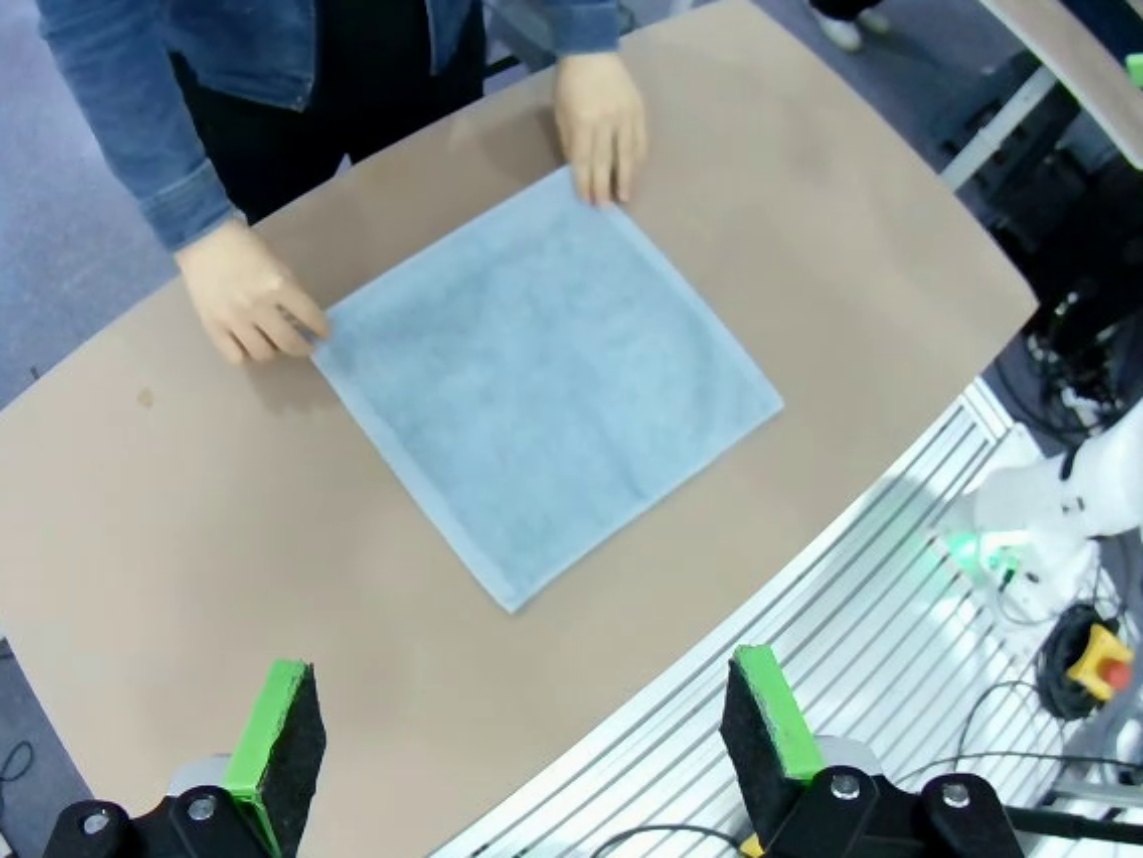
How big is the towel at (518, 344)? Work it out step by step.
True size ≈ 33.6 cm
Edges: (440, 241), (645, 511)
Size in the image = √((645 − 440)² + (511 − 241)²) = 339 px
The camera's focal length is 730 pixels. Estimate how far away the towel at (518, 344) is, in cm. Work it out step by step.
Depth = focal length × true size / size in the image = 730 × 33.6 / 339 = 72.4 cm
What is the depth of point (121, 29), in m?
0.428
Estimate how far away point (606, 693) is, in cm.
61.6
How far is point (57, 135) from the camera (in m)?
1.733
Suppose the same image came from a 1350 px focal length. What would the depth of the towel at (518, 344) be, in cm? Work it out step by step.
Depth = focal length × true size / size in the image = 1350 × 33.6 / 339 = 133.8 cm
